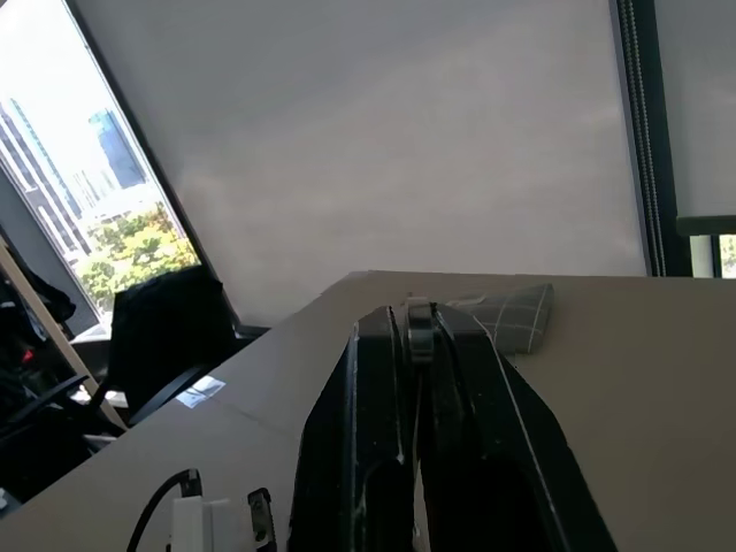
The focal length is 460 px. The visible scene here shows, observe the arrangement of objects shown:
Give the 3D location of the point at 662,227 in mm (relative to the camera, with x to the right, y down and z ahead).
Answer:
(445, -69, 669)

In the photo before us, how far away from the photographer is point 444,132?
0.828 m

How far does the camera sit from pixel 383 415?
62 mm

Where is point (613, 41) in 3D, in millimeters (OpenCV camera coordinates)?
(341, -315, 614)

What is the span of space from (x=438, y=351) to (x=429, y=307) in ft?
0.042

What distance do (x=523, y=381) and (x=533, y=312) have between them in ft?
1.541

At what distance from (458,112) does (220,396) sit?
1.989 ft

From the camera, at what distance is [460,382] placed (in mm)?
68

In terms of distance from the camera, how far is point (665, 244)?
67.5 centimetres

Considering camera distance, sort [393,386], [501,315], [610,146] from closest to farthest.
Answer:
[393,386] < [501,315] < [610,146]

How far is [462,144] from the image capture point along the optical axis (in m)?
0.818

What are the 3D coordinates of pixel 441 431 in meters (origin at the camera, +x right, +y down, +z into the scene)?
(0.011, 0.022, 0.063)

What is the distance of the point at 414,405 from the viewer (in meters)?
0.073

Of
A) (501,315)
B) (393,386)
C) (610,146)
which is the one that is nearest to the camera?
(393,386)

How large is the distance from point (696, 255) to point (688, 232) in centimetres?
3.9

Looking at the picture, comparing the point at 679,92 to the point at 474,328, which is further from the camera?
the point at 679,92

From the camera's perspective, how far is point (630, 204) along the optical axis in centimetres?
69.6

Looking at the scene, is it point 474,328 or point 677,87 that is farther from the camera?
point 677,87

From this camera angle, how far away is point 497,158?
31.27 inches

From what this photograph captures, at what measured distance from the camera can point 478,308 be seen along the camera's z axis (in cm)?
53.8

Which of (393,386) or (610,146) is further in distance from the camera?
(610,146)

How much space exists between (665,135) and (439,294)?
374mm
